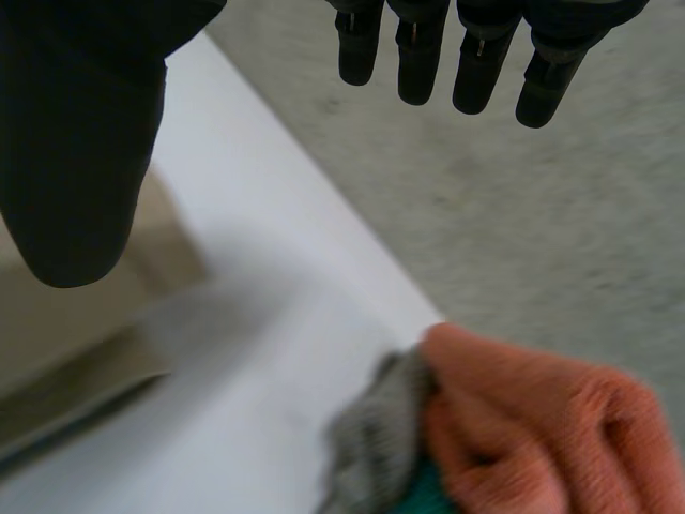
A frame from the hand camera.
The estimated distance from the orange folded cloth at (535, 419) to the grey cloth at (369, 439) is 10.0 centimetres.
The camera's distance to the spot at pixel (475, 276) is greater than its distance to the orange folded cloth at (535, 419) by 43.7 centimetres.
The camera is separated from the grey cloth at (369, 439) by 24.4 centimetres.
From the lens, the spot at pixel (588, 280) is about 57.7 centimetres away.
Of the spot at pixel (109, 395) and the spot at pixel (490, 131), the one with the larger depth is the spot at pixel (490, 131).
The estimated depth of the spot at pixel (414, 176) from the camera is 59.1 centimetres.
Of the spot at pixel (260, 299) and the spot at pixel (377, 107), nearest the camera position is the spot at pixel (260, 299).
